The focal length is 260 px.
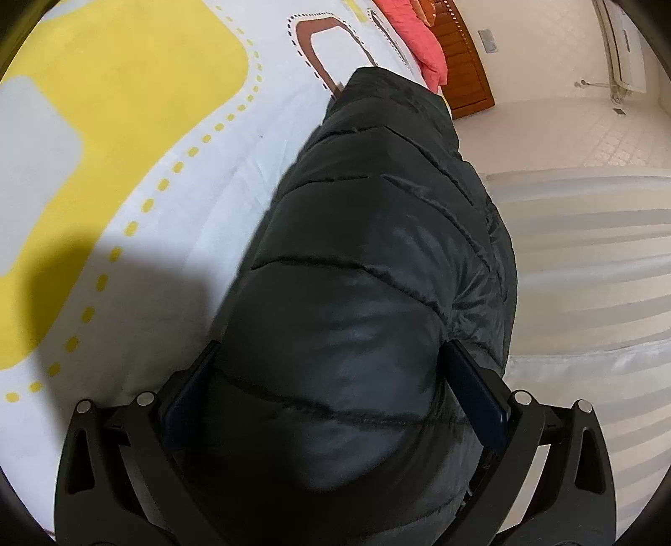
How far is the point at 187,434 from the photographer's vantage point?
0.066 m

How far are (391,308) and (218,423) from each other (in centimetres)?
7.7

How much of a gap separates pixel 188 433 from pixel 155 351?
0.108 feet

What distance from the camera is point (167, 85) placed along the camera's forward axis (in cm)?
7.4

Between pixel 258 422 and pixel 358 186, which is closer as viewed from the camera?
pixel 258 422

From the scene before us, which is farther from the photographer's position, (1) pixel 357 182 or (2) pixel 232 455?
(1) pixel 357 182

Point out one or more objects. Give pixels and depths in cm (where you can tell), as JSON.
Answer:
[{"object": "pale curtain", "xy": [587, 261]}, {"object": "black puffer jacket", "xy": [378, 261], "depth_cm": 9.1}]

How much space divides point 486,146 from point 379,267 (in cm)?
151.1

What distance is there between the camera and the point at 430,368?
0.095 meters

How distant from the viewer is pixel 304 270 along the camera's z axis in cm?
9.0

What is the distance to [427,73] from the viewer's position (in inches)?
32.29

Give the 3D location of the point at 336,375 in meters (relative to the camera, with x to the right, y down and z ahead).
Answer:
(0.000, 0.031, 0.075)

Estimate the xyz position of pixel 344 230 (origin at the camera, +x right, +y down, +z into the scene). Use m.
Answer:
(0.003, -0.016, 0.095)

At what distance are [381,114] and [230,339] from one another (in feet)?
0.472

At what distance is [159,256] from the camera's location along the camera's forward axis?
81 mm

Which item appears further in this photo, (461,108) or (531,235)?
(461,108)

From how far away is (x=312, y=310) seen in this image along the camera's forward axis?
3.25 inches

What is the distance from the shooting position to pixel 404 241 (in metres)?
0.098
